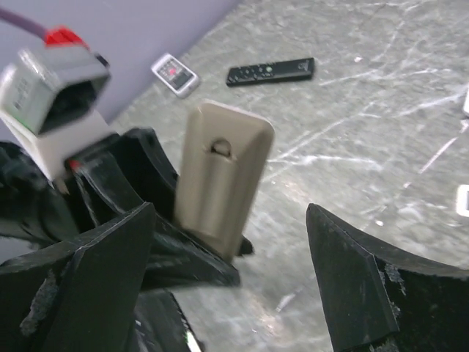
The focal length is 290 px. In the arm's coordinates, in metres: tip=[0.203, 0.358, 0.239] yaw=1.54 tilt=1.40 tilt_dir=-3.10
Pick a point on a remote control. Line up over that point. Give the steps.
Remote control: at (295, 70)
Where the gripper would land: (316, 278)
Gap right in the image ≈ 0.010 m (measured in the arm's xy plane; from this camera angle, the point appears left of the landing spot)
Gap up in the image ≈ 0.315 m
Image right, in the arm's axes = (cos(yaw), sin(yaw)) = (cos(1.54), sin(1.54)) = (0.031, 1.000)
Image up, in the arm's axes = (-sin(yaw), cos(yaw)) = (-1.000, 0.031)
Move = gap right · image right + gap up · image up = 0.010 · (0.031, 1.000) + 0.315 · (-1.000, 0.031) = (-0.315, 0.020) m
New position = tip + move = (0.203, 0.358) + (-0.315, 0.020) = (-0.112, 0.378) m
Length of the move = √((-0.315)² + 0.020²) = 0.316 m
Lined up before the move (within 0.02 m)? 0.316 ≥ 0.02, so no
